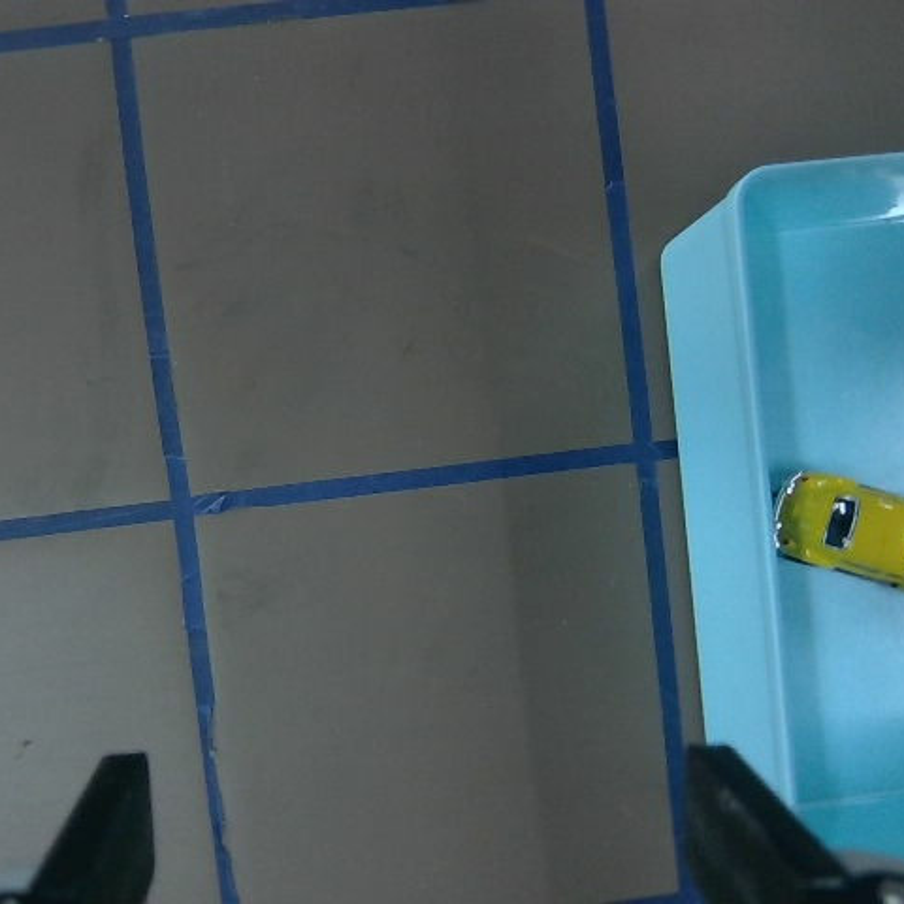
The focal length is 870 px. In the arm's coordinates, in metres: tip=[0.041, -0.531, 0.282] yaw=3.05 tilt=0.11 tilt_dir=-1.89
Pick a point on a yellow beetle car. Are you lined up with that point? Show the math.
Yellow beetle car: at (835, 522)
Going straight down, the gripper lands at: (359, 573)
Gap right in the image ≈ 0.226 m
Gap up in the image ≈ 0.025 m
Image right, in the arm's axes = (cos(yaw), sin(yaw)) = (cos(3.05), sin(3.05)) = (-0.996, 0.091)
Image up, in the arm's axes = (-sin(yaw), cos(yaw)) = (-0.091, -0.996)
Move = gap right × image right + gap up × image up = 0.226 × (-0.996, 0.091) + 0.025 × (-0.091, -0.996) = (-0.227, -0.004) m
Target = tip + move = (0.041, -0.531) + (-0.227, -0.004) = (-0.186, -0.535) m
Length of the move = √((-0.227)² + (-0.004)²) = 0.227 m
Lined up (within 0.02 m)? 0.227 ≥ 0.02, so no
